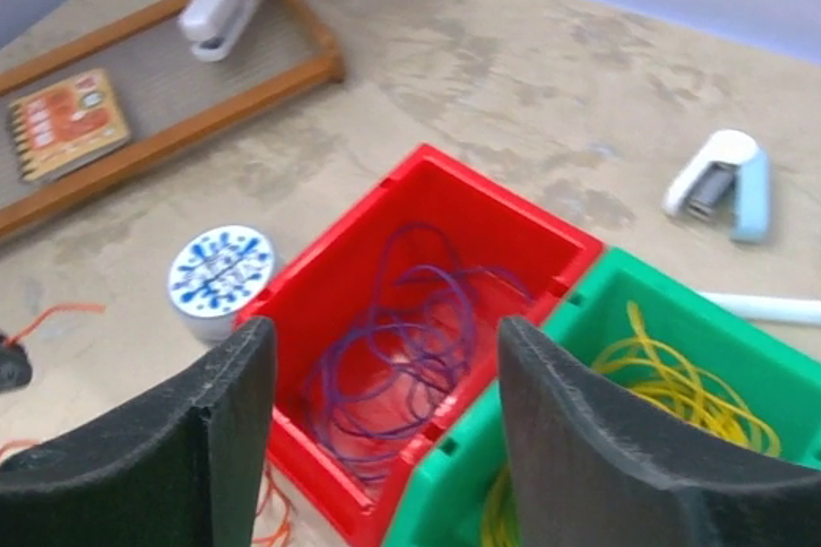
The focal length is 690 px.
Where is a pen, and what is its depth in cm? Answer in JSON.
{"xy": [785, 311], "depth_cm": 36.4}
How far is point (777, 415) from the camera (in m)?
0.287
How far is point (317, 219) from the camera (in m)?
0.467
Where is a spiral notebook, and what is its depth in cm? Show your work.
Pixel: (66, 120)
Opposite edges: (17, 147), (117, 105)
Apparent size = sqrt((117 - 17)^2 + (147 - 105)^2) = 108 px
Actual size: about 8.2 cm
Distance = focal length * actual size / apparent size = 690 * 8.2 / 108 = 52.4 cm
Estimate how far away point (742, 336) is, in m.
0.286
